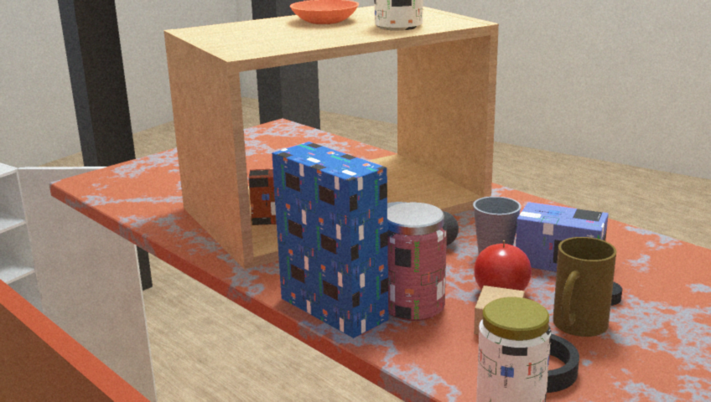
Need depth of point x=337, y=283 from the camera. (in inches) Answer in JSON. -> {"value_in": 41.8}
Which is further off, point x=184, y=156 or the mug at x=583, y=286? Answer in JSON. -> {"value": "point x=184, y=156"}
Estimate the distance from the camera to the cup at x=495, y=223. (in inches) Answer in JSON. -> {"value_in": 48.4}
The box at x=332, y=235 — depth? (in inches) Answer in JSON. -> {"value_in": 41.0}
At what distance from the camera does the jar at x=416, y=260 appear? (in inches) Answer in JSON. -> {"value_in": 42.0}
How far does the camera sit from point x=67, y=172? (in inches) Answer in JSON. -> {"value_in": 85.8}
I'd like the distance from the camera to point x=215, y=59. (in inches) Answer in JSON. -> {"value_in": 46.4}
